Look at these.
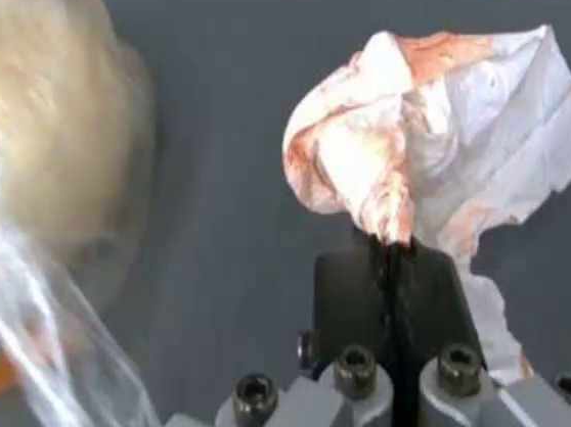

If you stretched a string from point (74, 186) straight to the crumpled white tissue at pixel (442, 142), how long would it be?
roughly 3.9 in
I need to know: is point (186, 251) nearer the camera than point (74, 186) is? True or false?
false
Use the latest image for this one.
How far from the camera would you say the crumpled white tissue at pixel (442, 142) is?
roughly 5.3 in
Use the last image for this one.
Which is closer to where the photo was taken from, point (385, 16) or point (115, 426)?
point (115, 426)
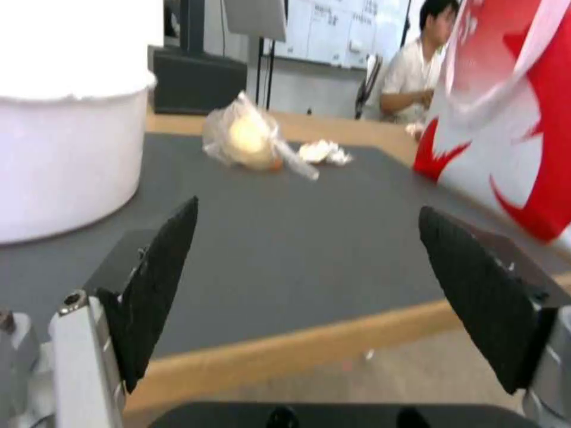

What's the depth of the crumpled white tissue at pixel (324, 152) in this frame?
roughly 19.4 in
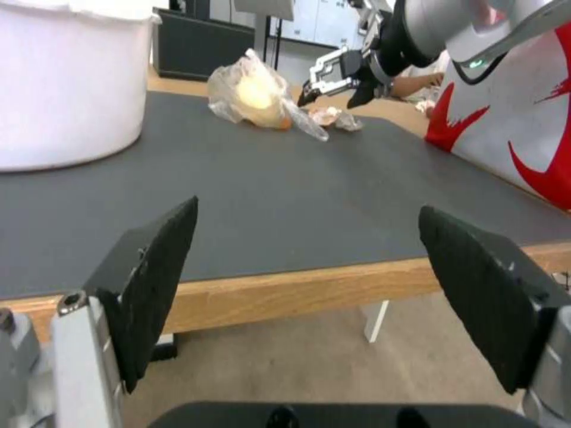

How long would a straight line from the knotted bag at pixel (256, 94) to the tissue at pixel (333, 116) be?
roughly 5.5 in
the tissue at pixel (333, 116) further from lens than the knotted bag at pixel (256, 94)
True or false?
true
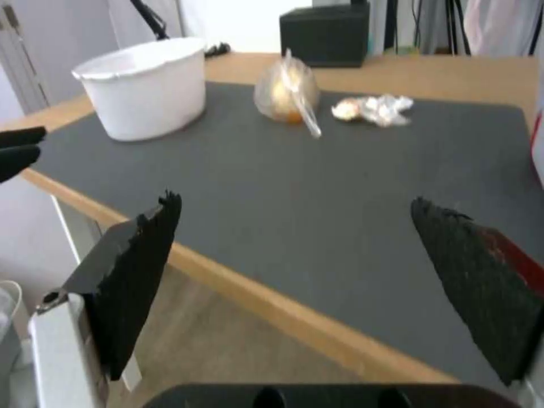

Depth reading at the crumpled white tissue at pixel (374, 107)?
roughly 16.9 in
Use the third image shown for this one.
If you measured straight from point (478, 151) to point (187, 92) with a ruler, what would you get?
roughly 19.3 in
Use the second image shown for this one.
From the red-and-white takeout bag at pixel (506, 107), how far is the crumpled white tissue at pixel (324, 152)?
roughly 10.1 in
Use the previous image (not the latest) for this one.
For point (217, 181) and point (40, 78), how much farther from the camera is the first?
roughly 2.6 in
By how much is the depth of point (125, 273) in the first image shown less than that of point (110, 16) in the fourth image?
41.2 in
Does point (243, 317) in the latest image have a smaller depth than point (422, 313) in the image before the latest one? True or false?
true
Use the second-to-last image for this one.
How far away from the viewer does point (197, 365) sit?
roughly 40.9 in
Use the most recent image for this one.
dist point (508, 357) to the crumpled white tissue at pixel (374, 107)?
roughly 15.4 in
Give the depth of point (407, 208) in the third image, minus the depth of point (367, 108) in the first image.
5.9 in
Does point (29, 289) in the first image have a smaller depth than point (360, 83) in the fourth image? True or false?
true
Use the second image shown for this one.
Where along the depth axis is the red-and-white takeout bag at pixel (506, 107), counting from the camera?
roughly 15.0 in
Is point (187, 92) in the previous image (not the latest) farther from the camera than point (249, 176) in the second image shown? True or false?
true
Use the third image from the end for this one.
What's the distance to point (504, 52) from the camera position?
roughly 14.4 in
